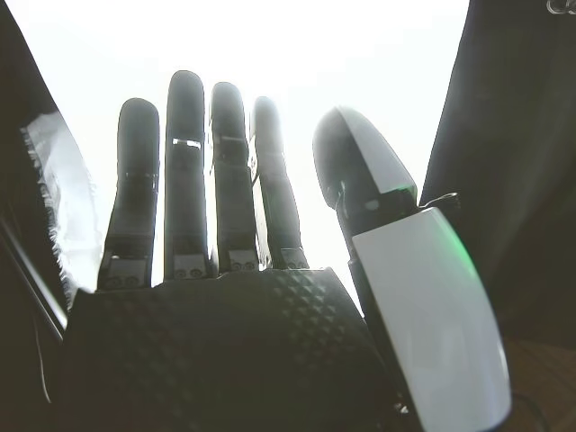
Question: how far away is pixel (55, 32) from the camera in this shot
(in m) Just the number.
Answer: 0.260

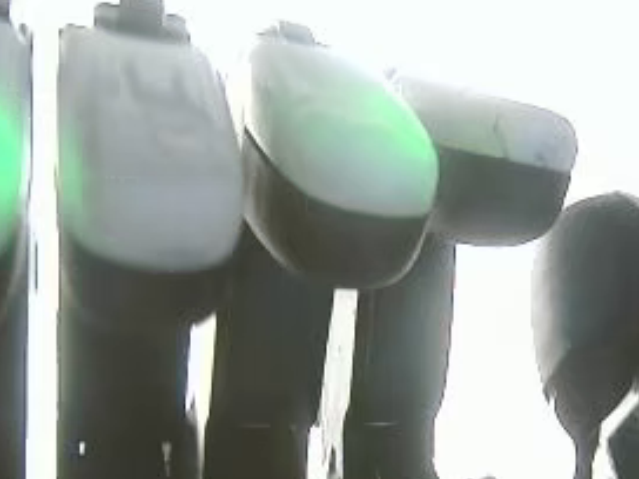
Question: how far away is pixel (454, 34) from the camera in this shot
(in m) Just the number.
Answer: 0.435

